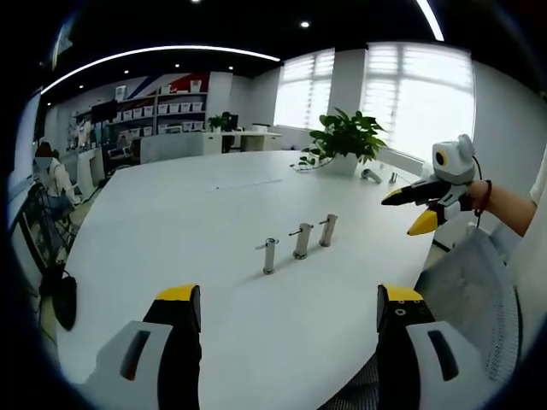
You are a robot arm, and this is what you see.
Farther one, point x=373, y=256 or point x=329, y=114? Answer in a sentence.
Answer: Point x=329, y=114 is further away.
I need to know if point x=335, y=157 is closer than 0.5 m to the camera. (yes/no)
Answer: no
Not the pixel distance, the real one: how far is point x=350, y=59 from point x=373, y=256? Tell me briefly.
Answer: approx 3.266 m
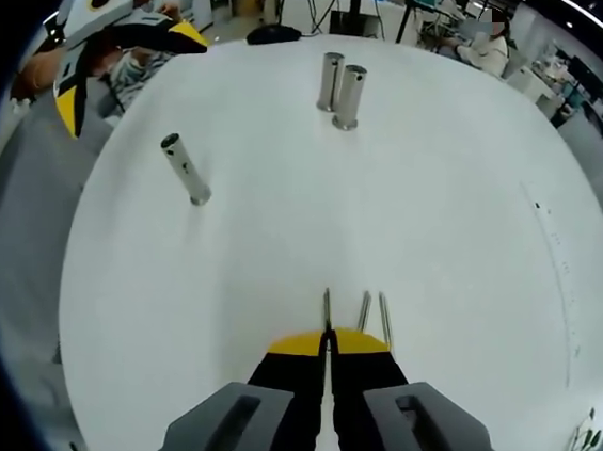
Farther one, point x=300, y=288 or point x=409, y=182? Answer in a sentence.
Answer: Point x=409, y=182 is further away.
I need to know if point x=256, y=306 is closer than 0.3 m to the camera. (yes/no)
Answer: yes
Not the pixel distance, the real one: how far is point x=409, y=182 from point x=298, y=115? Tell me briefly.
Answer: approx 0.131 m
